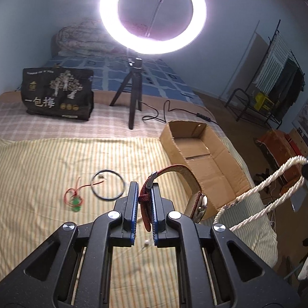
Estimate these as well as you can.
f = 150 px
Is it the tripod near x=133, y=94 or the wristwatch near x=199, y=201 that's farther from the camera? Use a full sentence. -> Seen from the camera, of the tripod near x=133, y=94 and the wristwatch near x=199, y=201 the further one is the tripod.
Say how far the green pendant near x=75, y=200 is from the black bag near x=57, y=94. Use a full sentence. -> From the green pendant near x=75, y=200 to the black bag near x=57, y=94 it is 28.2 centimeters.
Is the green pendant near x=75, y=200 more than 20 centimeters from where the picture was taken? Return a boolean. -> True
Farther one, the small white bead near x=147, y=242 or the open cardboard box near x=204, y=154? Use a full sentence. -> Comparing the open cardboard box near x=204, y=154 and the small white bead near x=147, y=242, the more distant object is the open cardboard box.
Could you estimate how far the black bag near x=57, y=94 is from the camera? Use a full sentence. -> Along the camera's viewing axis, the black bag near x=57, y=94 is 30.7 centimeters out.
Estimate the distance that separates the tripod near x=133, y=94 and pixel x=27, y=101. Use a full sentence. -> Between the tripod near x=133, y=94 and pixel x=27, y=101, the distance is 32.5 centimeters.
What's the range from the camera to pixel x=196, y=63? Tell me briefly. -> Pixel x=196, y=63 is at a depth of 153.7 centimeters.
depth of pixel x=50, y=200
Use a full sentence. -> Relative to the camera, pixel x=50, y=200 sits at a depth of 21.6 centimeters.
